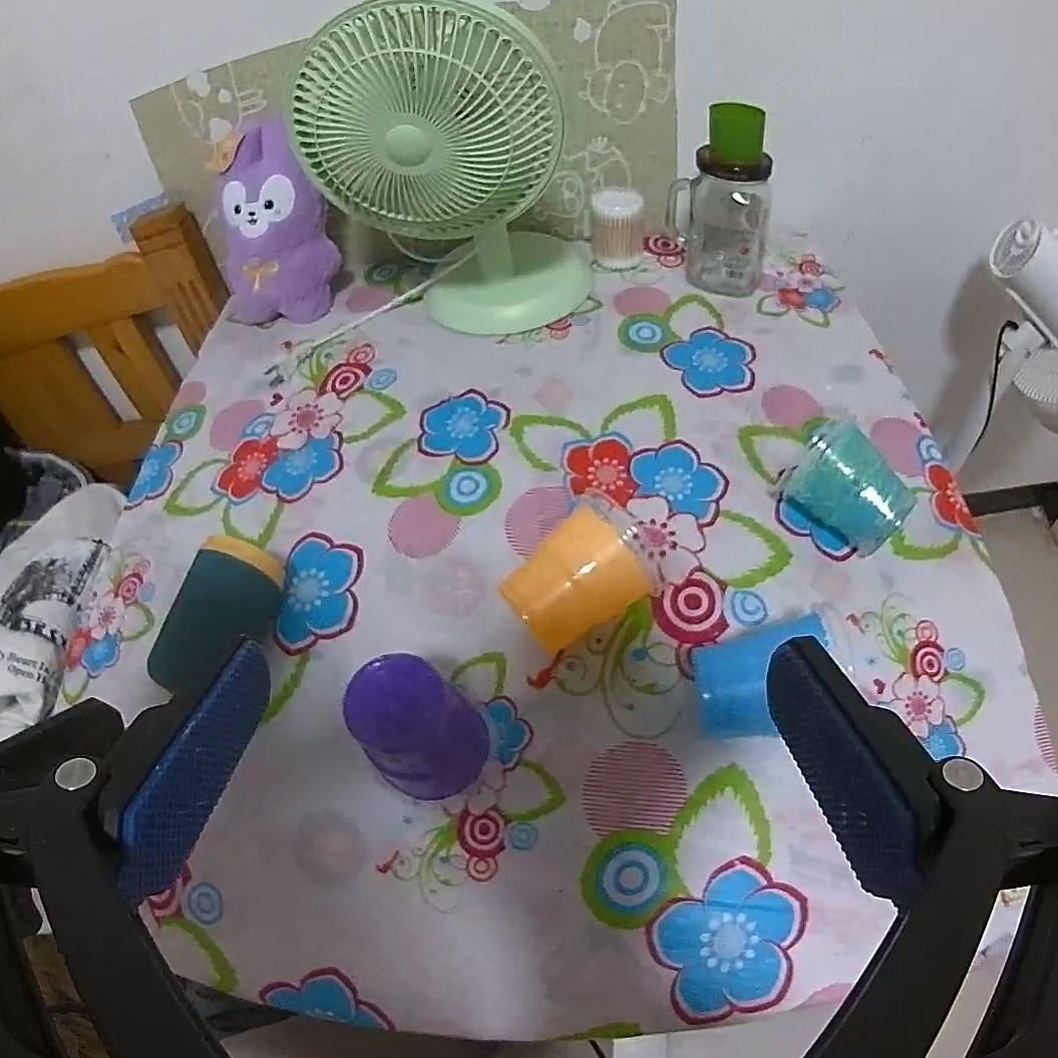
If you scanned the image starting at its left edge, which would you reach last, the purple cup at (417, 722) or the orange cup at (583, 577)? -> The orange cup
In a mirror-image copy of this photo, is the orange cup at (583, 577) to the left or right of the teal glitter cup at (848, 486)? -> Right
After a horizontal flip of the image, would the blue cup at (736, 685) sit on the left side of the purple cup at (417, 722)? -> Yes
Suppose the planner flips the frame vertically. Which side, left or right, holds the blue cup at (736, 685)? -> Right
